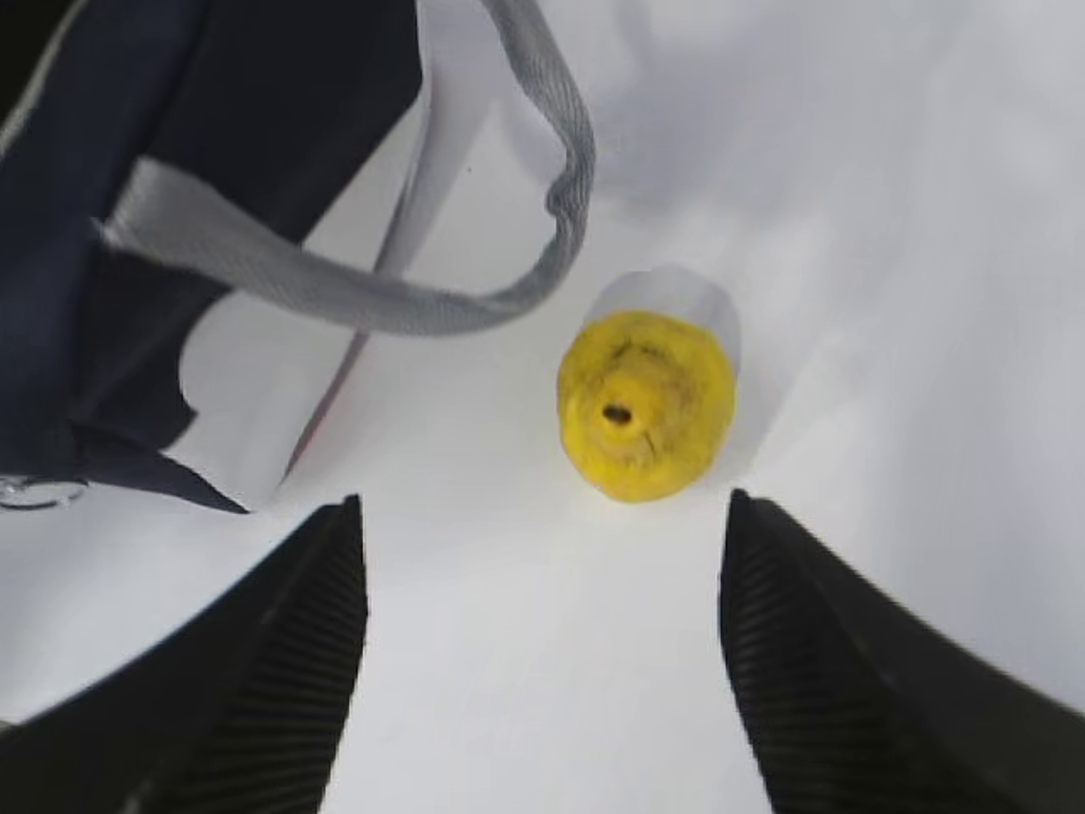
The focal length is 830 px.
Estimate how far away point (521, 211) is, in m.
0.382
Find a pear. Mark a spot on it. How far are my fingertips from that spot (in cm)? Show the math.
Where the fingertips would meet: pixel (538, 550), depth ≈ 12.1 cm
Pear: pixel (648, 401), depth ≈ 29.4 cm
Ahead = object depth − fingertip depth = 29.4 − 12.1 = 17.3 cm
Right of the fingertips ≈ 3.7 cm
Down from the fingertips ≈ -1.6 cm
Distance = √(ahead² + right² + down²) = √(17.3² + 3.7² + (-1.6)²) = 17.8 cm
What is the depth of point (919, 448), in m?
0.345
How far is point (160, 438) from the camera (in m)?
0.251
